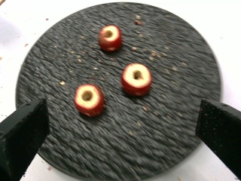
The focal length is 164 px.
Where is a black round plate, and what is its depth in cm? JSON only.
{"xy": [175, 45], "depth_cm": 18.3}
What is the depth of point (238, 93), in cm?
16.7
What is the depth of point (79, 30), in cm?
21.2
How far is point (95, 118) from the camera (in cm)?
16.5
